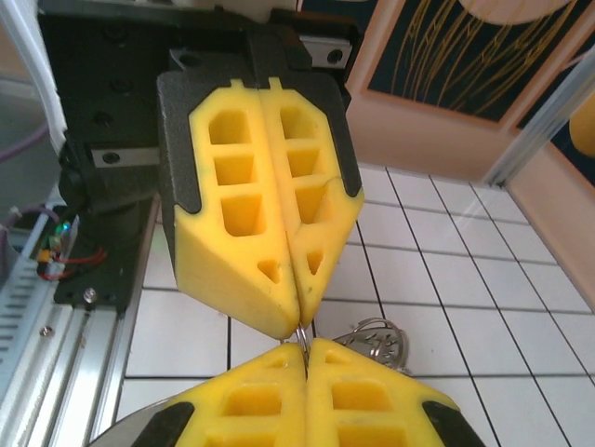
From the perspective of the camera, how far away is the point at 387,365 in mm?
429

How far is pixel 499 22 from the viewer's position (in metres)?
0.61

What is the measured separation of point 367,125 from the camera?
725 mm

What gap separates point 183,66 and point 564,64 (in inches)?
32.74

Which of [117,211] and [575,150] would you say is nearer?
[117,211]

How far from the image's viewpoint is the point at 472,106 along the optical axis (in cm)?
72.6

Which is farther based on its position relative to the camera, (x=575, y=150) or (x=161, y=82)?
(x=575, y=150)

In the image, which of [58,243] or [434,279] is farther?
[434,279]

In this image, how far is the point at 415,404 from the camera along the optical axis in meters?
0.06

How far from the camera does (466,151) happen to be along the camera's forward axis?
31.63 inches

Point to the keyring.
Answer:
(303,330)

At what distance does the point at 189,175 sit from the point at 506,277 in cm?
64.4

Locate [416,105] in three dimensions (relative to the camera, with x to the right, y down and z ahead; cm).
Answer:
(23.3, -23.6, 71.1)

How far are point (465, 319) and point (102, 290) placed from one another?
465mm

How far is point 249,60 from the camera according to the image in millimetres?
105

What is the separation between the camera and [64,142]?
32.1 centimetres

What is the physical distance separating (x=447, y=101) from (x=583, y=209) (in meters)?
0.33

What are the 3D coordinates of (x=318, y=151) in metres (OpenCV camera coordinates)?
(0.006, -0.021, 0.101)
